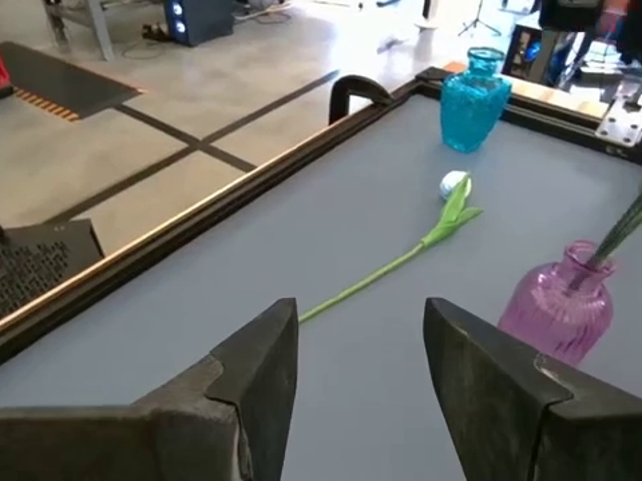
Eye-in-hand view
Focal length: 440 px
**Question:** Counting pixel columns from the left edge, does the pink vase at 559,311 come before the middle column?
**Answer:** No.

**Question:** Does the pink vase at 559,311 fail to be farther from the camera than the blue vase at 475,91?
**Answer:** Yes.

**Question:** Scanning this photo from bottom to top, which do you reach first, the blue vase at 475,91 or the pink vase at 559,311?
**Answer:** The pink vase.

**Question:** Which side edge of the image, right or left, would the blue vase at 475,91 reach first if pushed sideways along the shortest route out?
**Answer:** Right.

